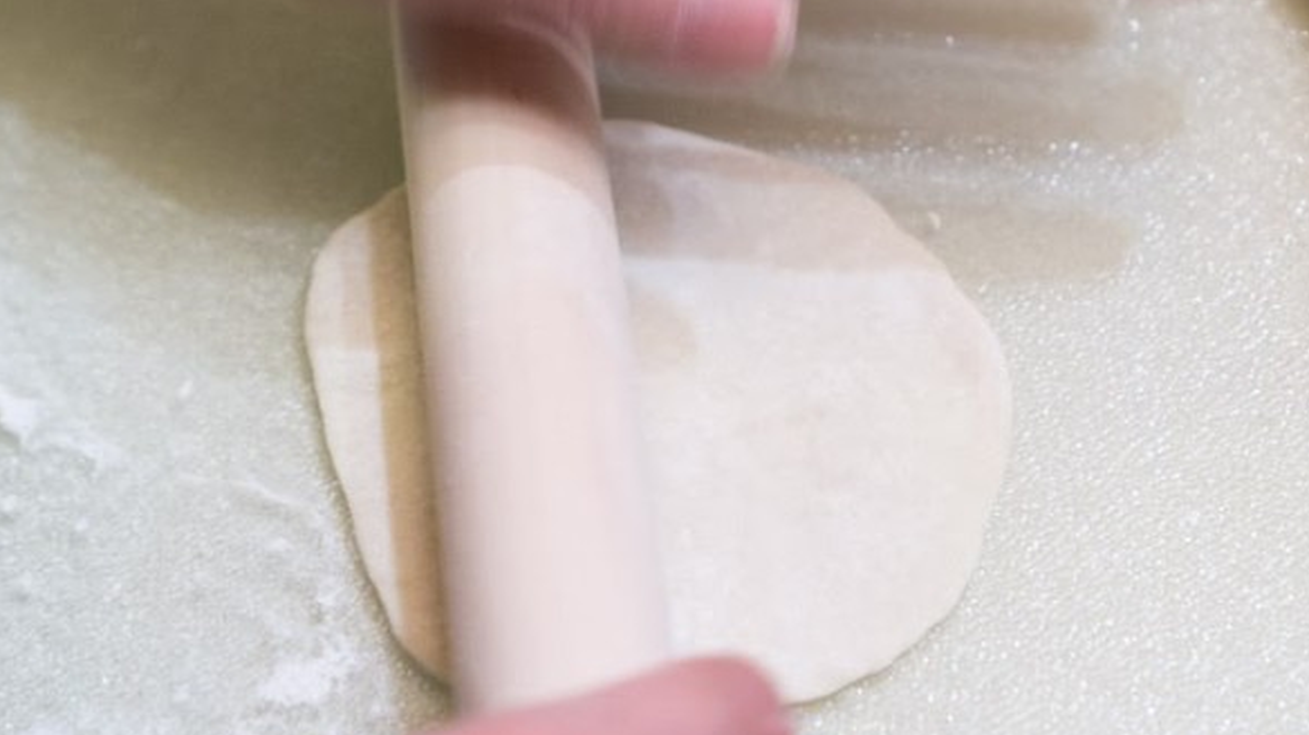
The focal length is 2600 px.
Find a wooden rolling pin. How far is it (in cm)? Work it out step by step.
Pixel: (523, 361)
Endpoints: (489, 25), (565, 693)
Size in the image = sqrt((565 - 489)^2 + (693 - 25)^2) = 672 px
Actual size: about 8.1 cm
Depth = focal length * actual size / size in the image = 2600 * 8.1 / 672 = 31.3 cm
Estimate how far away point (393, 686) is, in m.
0.334
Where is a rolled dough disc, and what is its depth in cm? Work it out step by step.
Pixel: (731, 404)
Endpoints: (312, 348), (1007, 451)
Size in the image = sqrt((1007 - 312)^2 + (451 - 348)^2) = 703 px
Actual size: about 9.3 cm
Depth = focal length * actual size / size in the image = 2600 * 9.3 / 703 = 34.4 cm
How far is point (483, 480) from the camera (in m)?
0.308
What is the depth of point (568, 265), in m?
0.321
